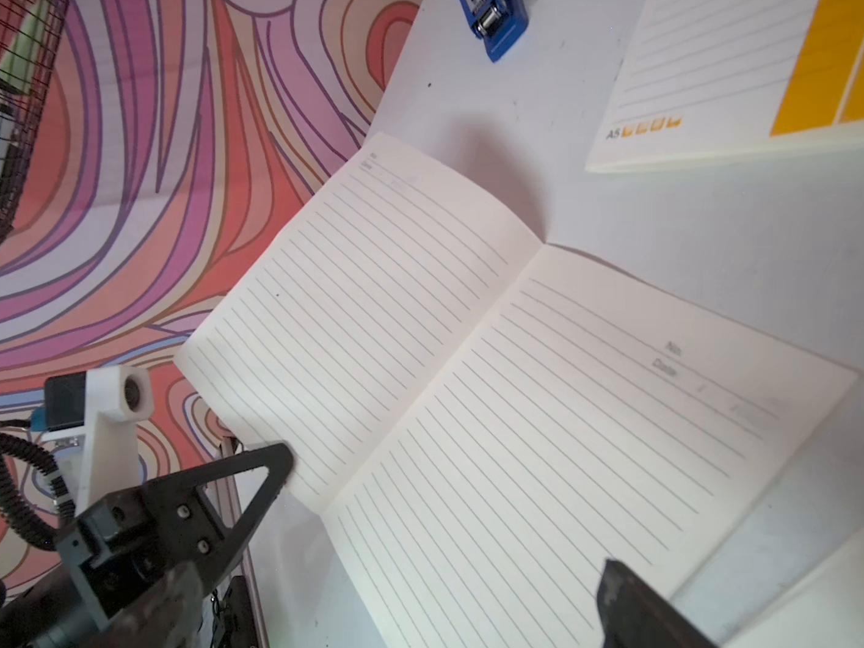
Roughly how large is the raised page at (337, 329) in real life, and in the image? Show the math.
Actual size ≈ 21.0 cm
Opposite edges: (244, 438), (466, 179)
Size in the image = sqrt((466 - 244)^2 + (438 - 179)^2) = 341 px
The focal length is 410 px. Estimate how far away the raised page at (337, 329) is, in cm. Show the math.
Depth = focal length * actual size / size in the image = 410 * 21.0 / 341 = 25.2 cm
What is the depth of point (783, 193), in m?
0.155
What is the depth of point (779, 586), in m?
0.129
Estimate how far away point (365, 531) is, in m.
0.284
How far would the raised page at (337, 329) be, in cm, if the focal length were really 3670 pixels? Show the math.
Depth = focal length * actual size / size in the image = 3670 * 21.0 / 341 = 226.0 cm
